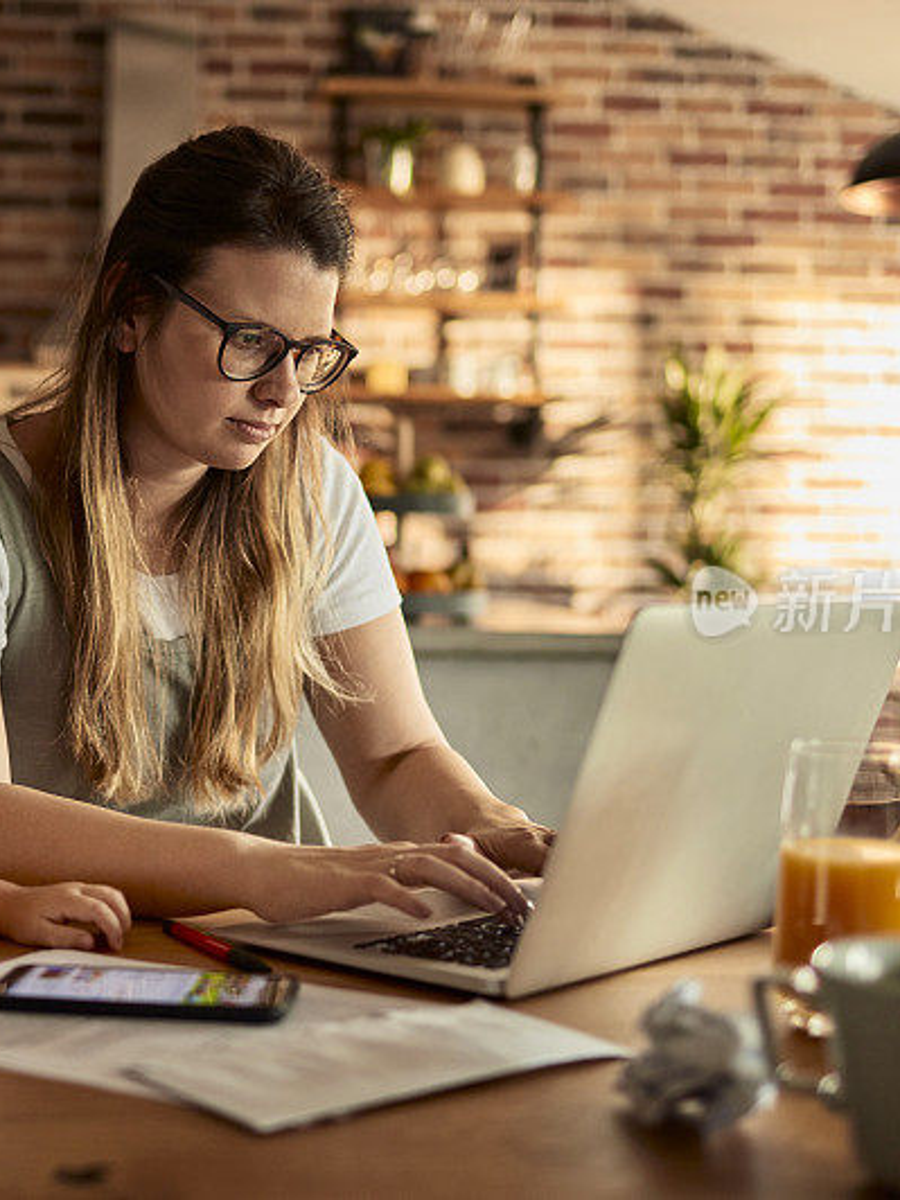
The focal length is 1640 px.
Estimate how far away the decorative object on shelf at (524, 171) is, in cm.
570.7
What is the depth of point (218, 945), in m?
1.094
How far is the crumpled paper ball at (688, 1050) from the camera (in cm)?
73.1
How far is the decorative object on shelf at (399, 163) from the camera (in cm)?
559.4
